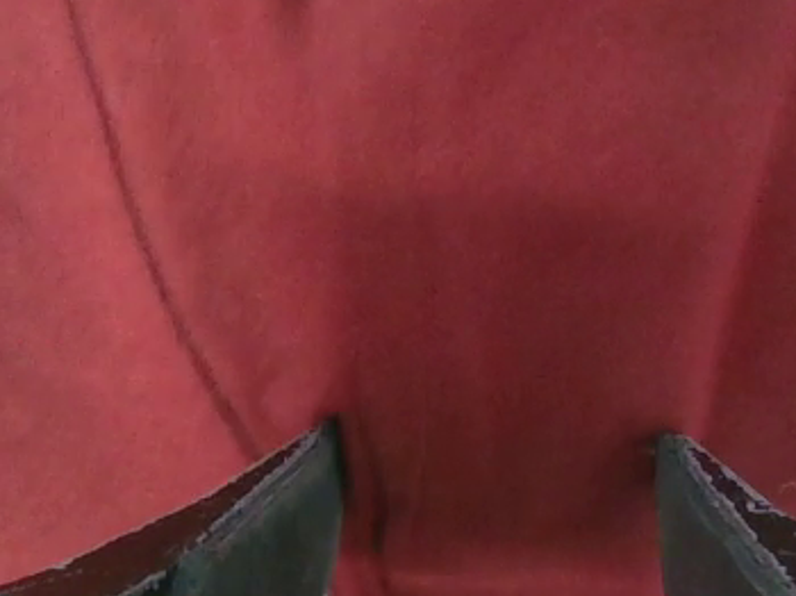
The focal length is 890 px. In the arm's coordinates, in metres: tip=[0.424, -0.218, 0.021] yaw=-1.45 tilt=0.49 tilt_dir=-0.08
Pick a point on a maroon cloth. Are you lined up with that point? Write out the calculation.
Maroon cloth: pixel (519, 133)
Where the gripper would land: (498, 450)
Error right in the picture ≈ 0.003 m
Error up in the picture ≈ 0.052 m
Picture right, in the arm's axes = (cos(yaw), sin(yaw)) = (cos(-1.45), sin(-1.45)) = (0.121, -0.993)
Picture up, in the arm's axes = (-sin(yaw), cos(yaw)) = (0.993, 0.121)
Move = error right × picture right + error up × picture up = 0.003 × (0.121, -0.993) + 0.052 × (0.993, 0.121) = (0.052, 0.003) m
New position = tip + move = (0.424, -0.218) + (0.052, 0.003) = (0.476, -0.215) m
Length of the move = √(0.052² + 0.003²) = 0.052 m
Lined up (within 0.02 m)? 0.052 ≥ 0.02, so no
